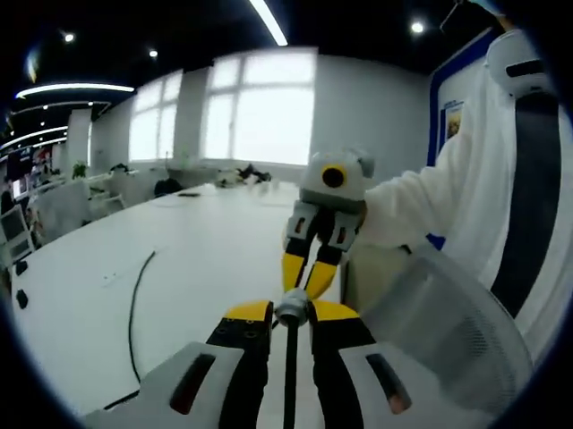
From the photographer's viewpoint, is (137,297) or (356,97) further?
(356,97)

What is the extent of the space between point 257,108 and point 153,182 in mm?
1681

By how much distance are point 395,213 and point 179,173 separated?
2.71 meters

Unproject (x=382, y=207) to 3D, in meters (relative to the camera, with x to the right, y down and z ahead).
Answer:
(0.159, -0.013, 0.295)

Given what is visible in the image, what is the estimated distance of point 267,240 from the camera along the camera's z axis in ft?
2.30

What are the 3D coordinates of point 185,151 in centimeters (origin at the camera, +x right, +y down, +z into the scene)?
(-170.4, -105.5, 266.1)

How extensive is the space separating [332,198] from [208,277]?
1.316ft

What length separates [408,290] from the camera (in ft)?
0.75

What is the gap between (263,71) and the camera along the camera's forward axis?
209.4 cm

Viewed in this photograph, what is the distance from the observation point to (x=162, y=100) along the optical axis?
96.58 inches

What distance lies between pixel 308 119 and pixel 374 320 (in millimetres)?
2415

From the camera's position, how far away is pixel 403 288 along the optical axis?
239 mm

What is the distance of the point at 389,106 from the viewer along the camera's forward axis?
74.94 inches

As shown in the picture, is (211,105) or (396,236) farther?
(211,105)

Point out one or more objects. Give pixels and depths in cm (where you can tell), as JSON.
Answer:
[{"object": "gland", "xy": [291, 308], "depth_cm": 11.4}, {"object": "black cable", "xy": [288, 376]}]

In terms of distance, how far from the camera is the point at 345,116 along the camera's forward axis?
208.7cm

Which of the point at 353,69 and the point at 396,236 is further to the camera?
the point at 353,69

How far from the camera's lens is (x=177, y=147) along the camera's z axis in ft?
8.74
